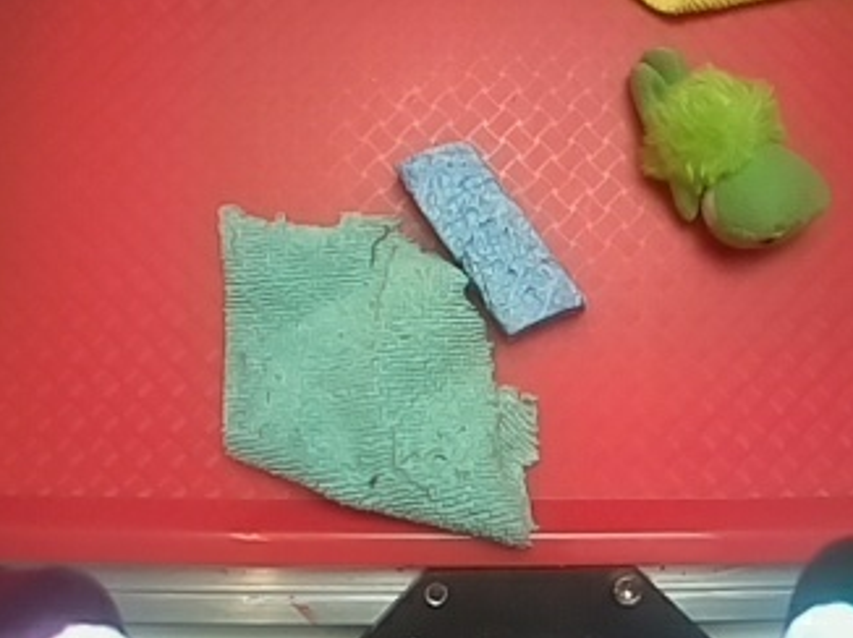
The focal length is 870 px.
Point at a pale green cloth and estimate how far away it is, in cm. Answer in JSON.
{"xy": [365, 369], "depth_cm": 29.2}
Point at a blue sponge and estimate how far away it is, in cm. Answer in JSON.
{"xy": [493, 236], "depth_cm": 29.8}
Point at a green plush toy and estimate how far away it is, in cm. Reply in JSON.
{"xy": [723, 147], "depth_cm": 28.6}
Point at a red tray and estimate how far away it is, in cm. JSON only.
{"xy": [108, 105], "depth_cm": 31.8}
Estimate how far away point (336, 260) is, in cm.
29.9
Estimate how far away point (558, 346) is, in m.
0.306
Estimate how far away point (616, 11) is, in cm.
31.9
